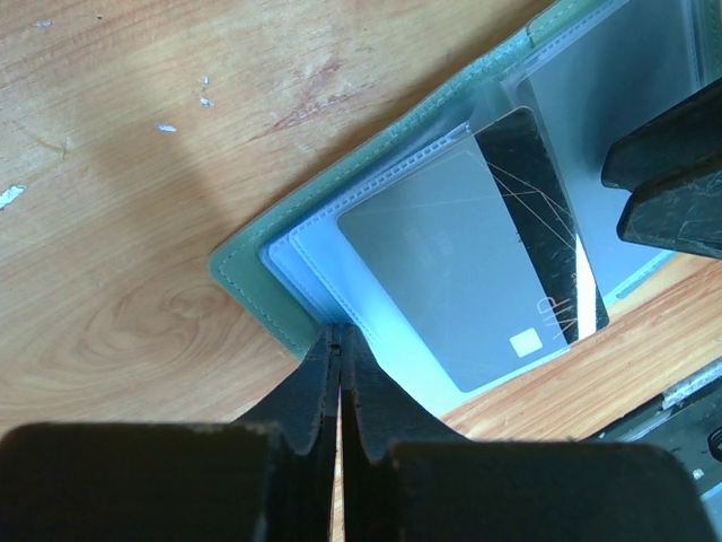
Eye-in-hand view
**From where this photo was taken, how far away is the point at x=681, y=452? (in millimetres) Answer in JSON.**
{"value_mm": 279}

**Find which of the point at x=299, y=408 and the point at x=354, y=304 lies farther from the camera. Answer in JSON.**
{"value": "point at x=354, y=304"}

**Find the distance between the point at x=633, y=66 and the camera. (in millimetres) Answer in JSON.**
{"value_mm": 142}

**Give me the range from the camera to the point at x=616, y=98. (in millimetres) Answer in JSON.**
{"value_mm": 143}

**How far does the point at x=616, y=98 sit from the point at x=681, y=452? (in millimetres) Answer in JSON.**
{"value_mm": 231}

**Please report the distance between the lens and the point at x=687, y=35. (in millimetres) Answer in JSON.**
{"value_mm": 146}

